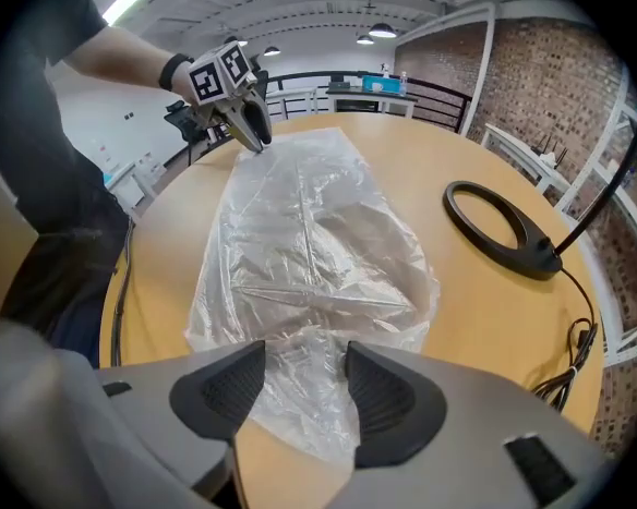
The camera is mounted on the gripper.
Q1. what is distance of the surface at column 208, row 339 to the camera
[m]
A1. 0.101 m

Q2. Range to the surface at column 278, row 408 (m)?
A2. 0.076 m

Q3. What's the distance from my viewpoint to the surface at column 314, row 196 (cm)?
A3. 18.9 cm

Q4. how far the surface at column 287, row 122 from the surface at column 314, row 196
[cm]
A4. 41.4 cm

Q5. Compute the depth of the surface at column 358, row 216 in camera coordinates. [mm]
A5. 166 mm

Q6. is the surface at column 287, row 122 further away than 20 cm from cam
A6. yes

